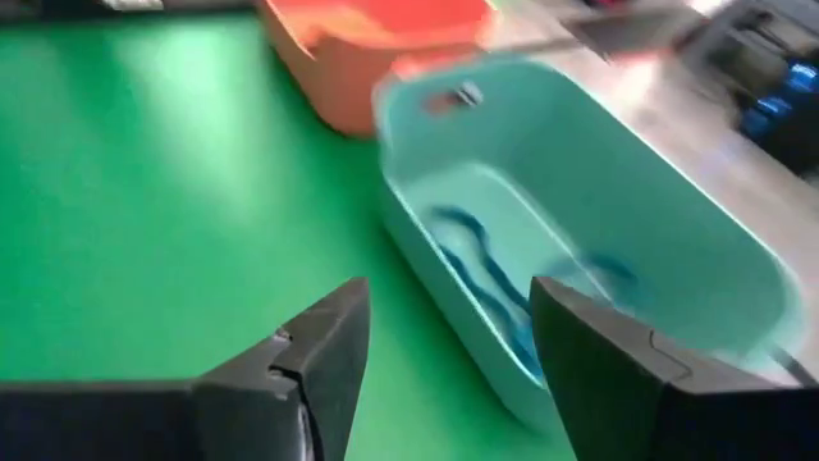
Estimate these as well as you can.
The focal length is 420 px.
- Estimate how far the teal basket at (602, 258) sits to the left or right of the gripper tips.
1: left by 16.3 centimeters 2: right by 16.3 centimeters
- 2
- How far past the fingertips, in the pointing direction, is the teal basket at (602, 258)?
1: 11.2 centimeters 2: 5.2 centimeters 3: 24.4 centimeters
- 3
